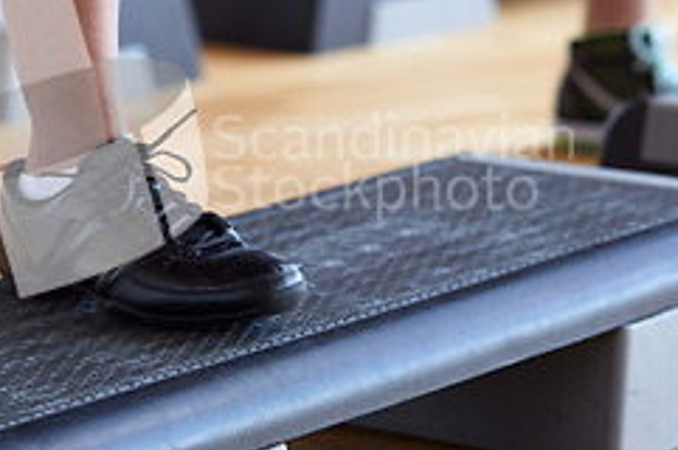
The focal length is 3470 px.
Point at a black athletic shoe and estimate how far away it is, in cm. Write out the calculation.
Position in the image: (192, 279)
Edges: (9, 282), (302, 279)
Size in the image = sqrt((302 - 9)^2 + (282 - 279)^2) = 293 px
Physical size: about 26.3 cm
Depth = focal length * physical size / size in the image = 3470 * 26.3 / 293 = 311.5 cm
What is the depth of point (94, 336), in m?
3.132
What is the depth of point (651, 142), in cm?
387.6
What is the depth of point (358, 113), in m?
4.727
